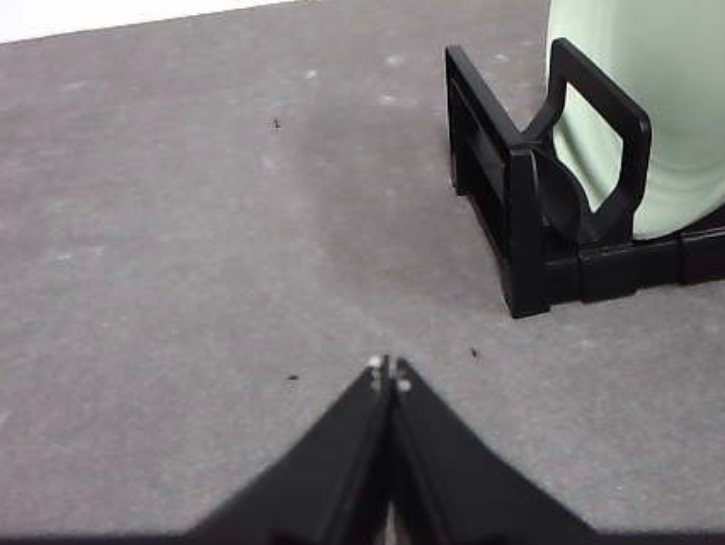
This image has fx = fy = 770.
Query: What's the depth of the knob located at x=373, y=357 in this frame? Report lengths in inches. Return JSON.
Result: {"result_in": null}
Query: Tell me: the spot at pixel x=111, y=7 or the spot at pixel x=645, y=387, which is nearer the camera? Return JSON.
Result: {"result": "spot at pixel x=645, y=387"}
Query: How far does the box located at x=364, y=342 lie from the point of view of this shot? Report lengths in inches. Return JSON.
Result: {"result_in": null}
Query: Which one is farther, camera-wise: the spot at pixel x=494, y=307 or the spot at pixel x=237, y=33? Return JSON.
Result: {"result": "spot at pixel x=237, y=33"}
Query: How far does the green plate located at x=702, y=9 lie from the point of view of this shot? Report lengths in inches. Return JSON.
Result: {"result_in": 12.4}
